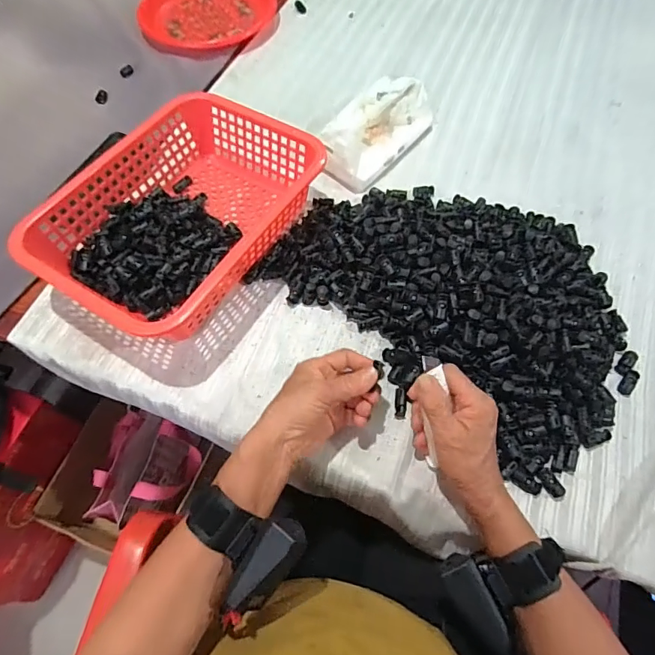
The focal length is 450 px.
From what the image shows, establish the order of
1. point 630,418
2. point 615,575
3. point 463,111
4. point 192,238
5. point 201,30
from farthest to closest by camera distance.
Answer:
1. point 201,30
2. point 463,111
3. point 192,238
4. point 630,418
5. point 615,575

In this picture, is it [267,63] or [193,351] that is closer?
[193,351]

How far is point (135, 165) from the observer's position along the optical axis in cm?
53.4

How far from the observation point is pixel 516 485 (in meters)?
0.42

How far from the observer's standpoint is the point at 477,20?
0.75 meters

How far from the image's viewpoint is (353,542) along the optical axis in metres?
0.51

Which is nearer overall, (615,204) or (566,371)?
(566,371)

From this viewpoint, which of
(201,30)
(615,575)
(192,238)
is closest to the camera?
(615,575)

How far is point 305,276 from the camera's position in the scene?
0.51m

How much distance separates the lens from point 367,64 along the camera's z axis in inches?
27.58

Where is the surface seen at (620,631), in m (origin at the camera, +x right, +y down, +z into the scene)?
(0.417, 0.432, 0.630)

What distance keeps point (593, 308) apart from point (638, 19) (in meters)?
0.61

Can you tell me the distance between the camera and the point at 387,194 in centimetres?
56.7

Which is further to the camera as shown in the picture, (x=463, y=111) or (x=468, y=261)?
(x=463, y=111)

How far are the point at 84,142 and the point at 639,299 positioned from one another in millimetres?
746

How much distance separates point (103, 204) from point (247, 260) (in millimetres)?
177

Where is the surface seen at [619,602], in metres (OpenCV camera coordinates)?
(0.422, 0.398, 0.641)

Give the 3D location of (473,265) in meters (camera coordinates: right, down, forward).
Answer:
(0.155, -0.066, 0.476)

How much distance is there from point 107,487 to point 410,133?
2.336 feet

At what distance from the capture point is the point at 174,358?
48.0cm

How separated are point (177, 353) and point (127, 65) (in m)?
0.49

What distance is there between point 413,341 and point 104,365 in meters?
0.32

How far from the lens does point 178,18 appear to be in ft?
2.46
